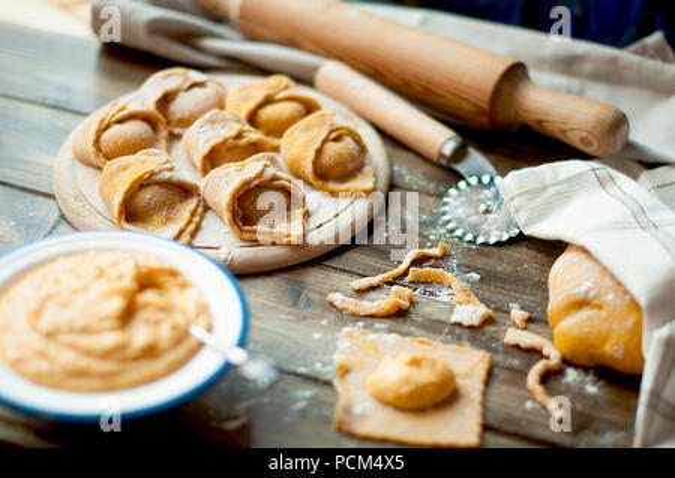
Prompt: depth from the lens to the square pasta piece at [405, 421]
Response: 51.4 centimeters

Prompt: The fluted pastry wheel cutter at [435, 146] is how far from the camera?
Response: 68.4 centimeters

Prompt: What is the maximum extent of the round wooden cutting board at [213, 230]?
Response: 20.0 centimeters

